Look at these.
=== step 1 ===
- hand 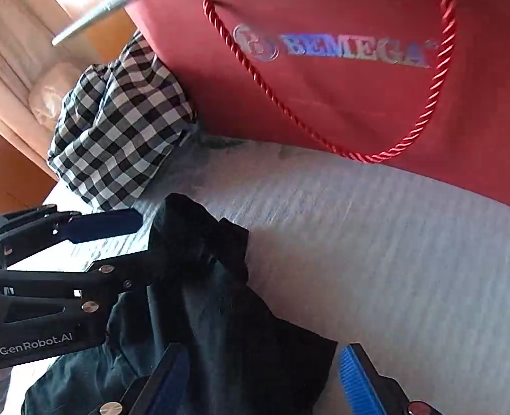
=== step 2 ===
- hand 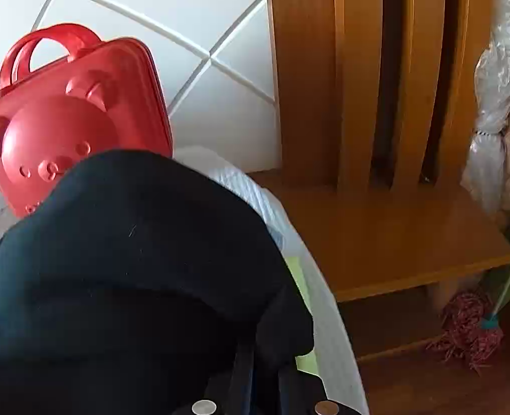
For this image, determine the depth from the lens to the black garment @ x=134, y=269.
Roughly 128 millimeters.
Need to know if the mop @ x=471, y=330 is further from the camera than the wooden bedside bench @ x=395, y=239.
Yes.
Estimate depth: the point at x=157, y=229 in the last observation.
I'd estimate 129 millimeters.
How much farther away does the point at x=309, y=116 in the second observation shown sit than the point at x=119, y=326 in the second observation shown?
Around 461 millimeters deeper.
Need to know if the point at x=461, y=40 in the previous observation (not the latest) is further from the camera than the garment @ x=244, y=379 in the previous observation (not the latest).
No.
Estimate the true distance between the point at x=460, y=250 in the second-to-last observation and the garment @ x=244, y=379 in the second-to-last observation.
It's about 132 millimeters.
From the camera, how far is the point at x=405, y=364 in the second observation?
About 871 millimeters from the camera.
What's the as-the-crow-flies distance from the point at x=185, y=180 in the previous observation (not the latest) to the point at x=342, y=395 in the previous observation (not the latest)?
~188 millimeters
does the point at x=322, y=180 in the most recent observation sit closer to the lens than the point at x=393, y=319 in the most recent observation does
Yes.
